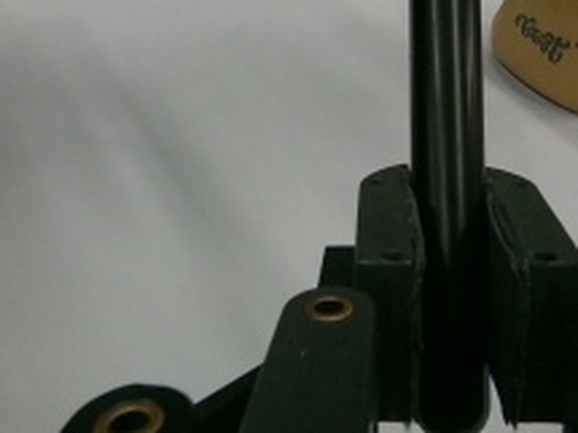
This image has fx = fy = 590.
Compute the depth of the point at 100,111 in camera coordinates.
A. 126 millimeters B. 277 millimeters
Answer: B
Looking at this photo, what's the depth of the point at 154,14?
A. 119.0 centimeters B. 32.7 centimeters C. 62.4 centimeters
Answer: B
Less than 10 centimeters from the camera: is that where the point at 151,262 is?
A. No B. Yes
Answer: A
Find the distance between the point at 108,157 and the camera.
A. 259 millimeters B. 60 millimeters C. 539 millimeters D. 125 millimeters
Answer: A
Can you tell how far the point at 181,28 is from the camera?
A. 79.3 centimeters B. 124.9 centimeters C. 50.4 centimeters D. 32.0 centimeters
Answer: D
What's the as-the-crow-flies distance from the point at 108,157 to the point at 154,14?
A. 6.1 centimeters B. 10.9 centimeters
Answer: B
